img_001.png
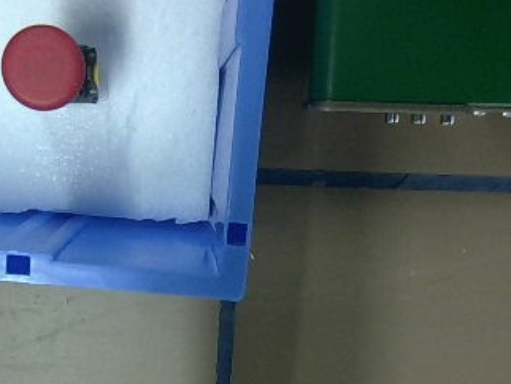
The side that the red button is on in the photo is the left.
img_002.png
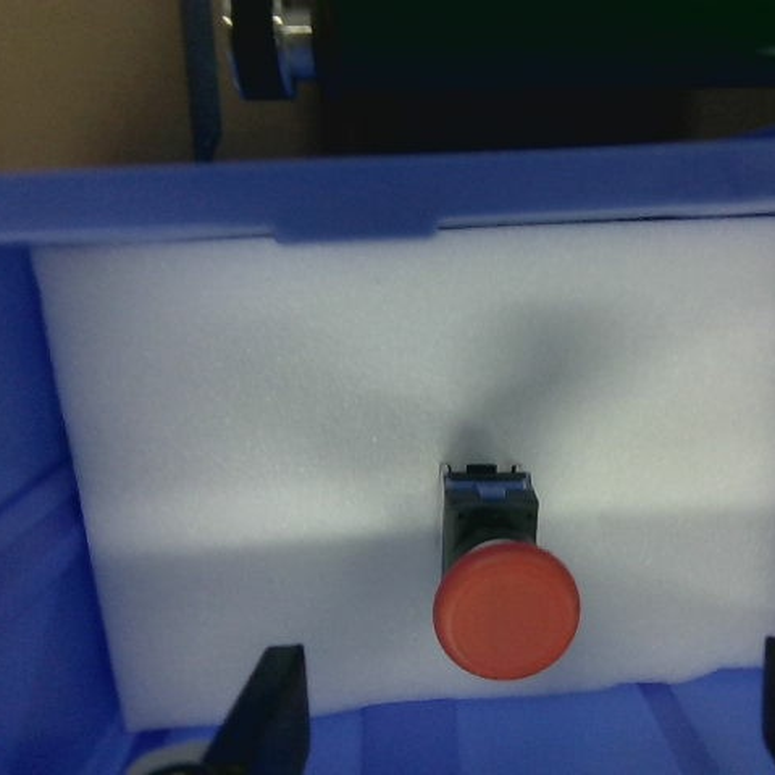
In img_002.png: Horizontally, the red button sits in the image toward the right.
